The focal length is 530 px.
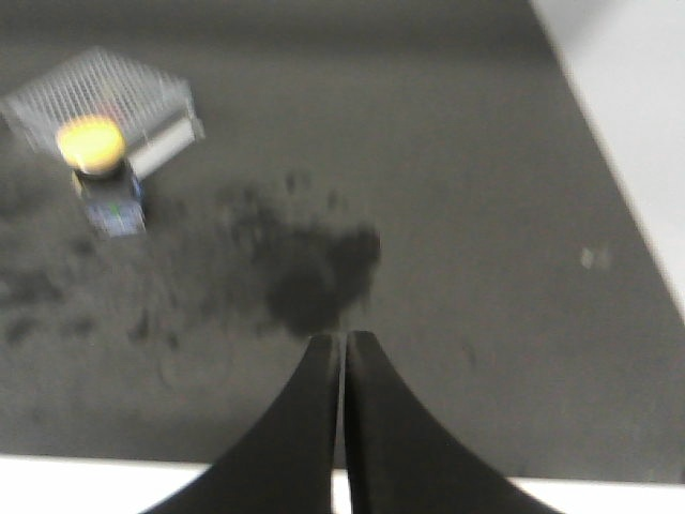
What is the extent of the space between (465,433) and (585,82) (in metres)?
0.37

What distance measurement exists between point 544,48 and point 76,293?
513 mm

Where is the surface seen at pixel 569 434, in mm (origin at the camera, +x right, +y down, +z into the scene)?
(127, 109, 300)

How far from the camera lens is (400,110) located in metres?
0.50

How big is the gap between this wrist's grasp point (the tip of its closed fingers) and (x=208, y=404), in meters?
0.21

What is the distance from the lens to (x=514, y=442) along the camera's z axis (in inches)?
11.67

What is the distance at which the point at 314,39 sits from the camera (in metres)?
0.58

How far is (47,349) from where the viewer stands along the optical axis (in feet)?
1.07

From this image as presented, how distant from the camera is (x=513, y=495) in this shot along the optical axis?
0.206 feet

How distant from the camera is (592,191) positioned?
43.1 centimetres

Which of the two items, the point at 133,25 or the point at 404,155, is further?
the point at 133,25

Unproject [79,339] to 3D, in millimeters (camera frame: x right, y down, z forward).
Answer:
(-163, 62, 332)

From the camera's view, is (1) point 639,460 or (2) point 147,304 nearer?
(1) point 639,460

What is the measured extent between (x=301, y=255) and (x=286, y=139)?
13.3 centimetres

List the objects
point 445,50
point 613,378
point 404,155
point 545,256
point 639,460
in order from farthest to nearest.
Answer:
point 445,50 > point 404,155 > point 545,256 > point 613,378 > point 639,460

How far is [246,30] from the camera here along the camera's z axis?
589 millimetres

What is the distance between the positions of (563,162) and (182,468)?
0.37 metres

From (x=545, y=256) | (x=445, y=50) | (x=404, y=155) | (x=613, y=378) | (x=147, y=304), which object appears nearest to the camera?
(x=613, y=378)

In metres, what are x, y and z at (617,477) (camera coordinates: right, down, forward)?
(0.146, 0.126, 0.286)

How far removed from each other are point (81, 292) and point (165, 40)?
0.33 meters

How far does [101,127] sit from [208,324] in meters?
0.15

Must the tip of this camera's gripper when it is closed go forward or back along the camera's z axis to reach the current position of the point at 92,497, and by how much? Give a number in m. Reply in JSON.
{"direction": "forward", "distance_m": 0.131}

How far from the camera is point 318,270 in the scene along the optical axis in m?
0.37

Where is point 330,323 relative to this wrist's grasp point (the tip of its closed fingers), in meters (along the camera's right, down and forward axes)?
(-0.008, 0.024, 0.223)

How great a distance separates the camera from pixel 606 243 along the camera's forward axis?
39.5 centimetres

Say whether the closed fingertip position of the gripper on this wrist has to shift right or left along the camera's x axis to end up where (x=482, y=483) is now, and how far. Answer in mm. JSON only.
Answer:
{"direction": "right", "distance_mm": 17}

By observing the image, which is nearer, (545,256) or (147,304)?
(147,304)
